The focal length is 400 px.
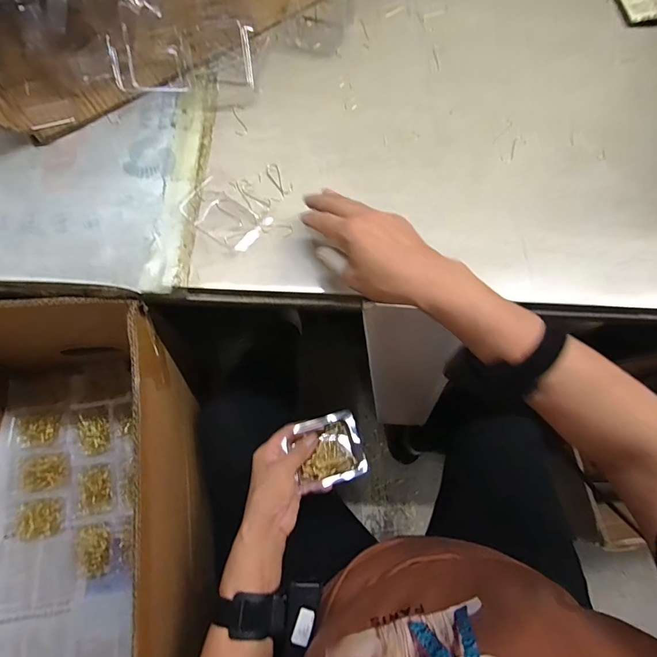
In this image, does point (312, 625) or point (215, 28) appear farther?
point (215, 28)

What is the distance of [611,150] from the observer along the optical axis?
46.8 centimetres

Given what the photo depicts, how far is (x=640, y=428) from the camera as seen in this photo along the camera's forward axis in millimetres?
273

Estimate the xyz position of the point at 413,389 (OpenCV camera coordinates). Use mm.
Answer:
(99, 71, 461)

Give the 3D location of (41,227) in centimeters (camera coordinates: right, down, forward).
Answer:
(-30.1, -10.6, 41.5)

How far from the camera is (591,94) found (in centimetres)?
49.0

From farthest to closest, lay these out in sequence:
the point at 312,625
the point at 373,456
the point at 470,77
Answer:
the point at 373,456 > the point at 470,77 > the point at 312,625

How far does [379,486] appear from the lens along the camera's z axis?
1040 millimetres

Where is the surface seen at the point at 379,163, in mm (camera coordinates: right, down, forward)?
(60, -192, 461)

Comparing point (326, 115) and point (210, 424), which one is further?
point (210, 424)

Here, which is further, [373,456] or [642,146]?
[373,456]

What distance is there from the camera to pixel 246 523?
401 millimetres

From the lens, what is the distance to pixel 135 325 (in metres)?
0.411

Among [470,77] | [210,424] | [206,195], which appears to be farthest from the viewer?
[210,424]

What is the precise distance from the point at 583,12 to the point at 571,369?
0.534m

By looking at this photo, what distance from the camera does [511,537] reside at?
57.9 cm

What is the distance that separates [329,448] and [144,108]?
1.503 feet

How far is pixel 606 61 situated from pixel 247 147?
46.5cm

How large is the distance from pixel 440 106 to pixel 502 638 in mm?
517

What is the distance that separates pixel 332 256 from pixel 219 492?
0.404 metres

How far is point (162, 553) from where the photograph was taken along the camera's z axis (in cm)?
39.4

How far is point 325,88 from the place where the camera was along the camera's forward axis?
19.16 inches

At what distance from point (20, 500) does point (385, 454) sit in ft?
2.533
